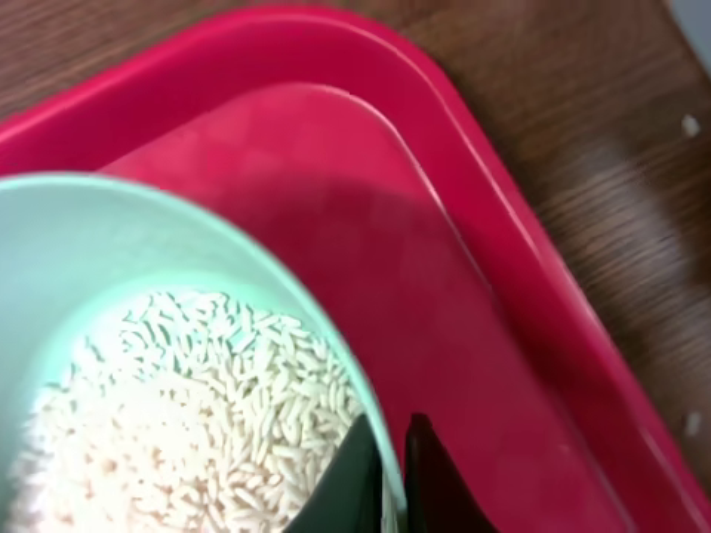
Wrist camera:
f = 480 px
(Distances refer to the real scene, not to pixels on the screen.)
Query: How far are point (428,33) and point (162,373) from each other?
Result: Approximately 11.5 cm.
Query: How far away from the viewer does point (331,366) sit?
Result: Approximately 11.0 cm.
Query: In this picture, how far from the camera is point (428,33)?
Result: Approximately 13.7 cm.
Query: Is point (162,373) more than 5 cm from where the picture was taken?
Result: Yes.
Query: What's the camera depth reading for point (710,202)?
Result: Approximately 12.8 cm.
